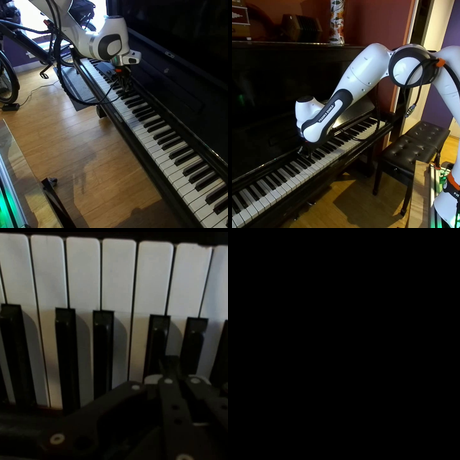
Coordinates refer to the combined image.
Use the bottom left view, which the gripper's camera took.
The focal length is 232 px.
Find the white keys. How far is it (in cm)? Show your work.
Pixel: (153, 276)
Endpoints: (133, 309), (165, 313)
Size in pixels = √((165 - 133)² + (313 - 309)²) = 32 px
Real size ≈ 2.3 cm
Distance = focal length · real size / size in pixels = 232 · 2.3 / 32 = 16.7 cm
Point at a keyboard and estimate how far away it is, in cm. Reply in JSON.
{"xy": [117, 294], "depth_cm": 16.4}
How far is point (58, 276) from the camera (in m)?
0.161
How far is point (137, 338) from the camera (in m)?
0.178
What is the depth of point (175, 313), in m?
0.167
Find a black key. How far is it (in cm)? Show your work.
Pixel: (157, 336)
Endpoints: (146, 346), (166, 348)
Size in pixels = √((166 - 146)² + (348 - 346)²) = 20 px
Real size ≈ 1.5 cm
Distance = focal length · real size / size in pixels = 232 · 1.5 / 20 = 17.4 cm
